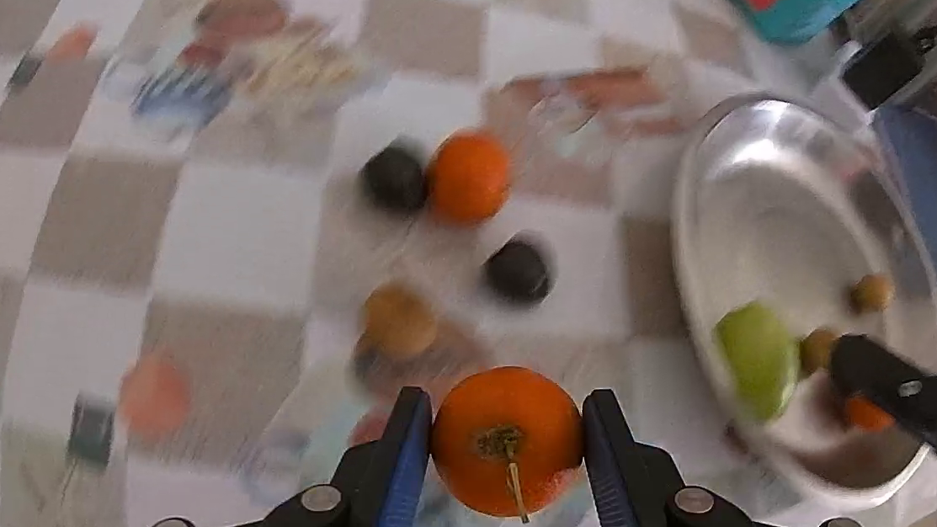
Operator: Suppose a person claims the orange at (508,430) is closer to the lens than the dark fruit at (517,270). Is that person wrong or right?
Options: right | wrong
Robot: right
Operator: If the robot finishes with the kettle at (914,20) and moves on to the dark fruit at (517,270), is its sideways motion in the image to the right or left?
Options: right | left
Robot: left
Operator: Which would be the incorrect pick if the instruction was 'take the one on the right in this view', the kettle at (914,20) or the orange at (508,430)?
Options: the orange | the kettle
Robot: the orange
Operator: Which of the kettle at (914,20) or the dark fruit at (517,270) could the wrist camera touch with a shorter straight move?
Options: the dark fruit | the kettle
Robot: the dark fruit
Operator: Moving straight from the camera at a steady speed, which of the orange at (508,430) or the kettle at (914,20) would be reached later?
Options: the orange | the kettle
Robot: the kettle
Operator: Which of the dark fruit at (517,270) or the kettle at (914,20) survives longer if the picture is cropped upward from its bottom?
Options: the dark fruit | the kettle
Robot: the kettle
